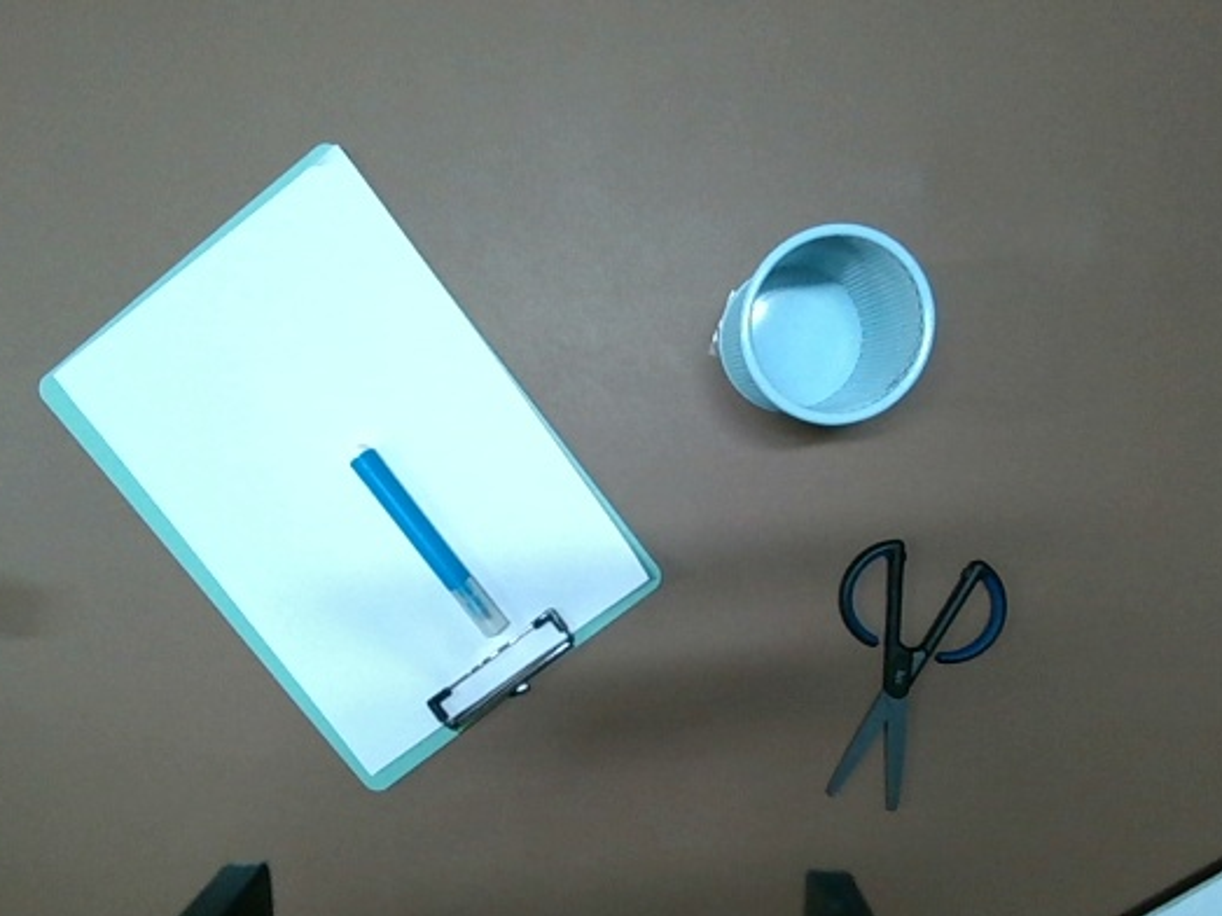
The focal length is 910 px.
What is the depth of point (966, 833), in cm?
55.2
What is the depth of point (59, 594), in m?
0.534
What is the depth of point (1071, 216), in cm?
49.6
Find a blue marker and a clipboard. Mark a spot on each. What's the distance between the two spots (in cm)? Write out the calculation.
Blue marker: pixel (370, 466), depth ≈ 50.7 cm
Clipboard: pixel (302, 339), depth ≈ 50.9 cm
Difference across the image ≈ 8.2 cm
Depth difference = 50.9 - 50.7 = 0.2 cm
Distance = √(difference across the image² + depth difference²) = √(8.2² + 0.2²) = 8.2 cm
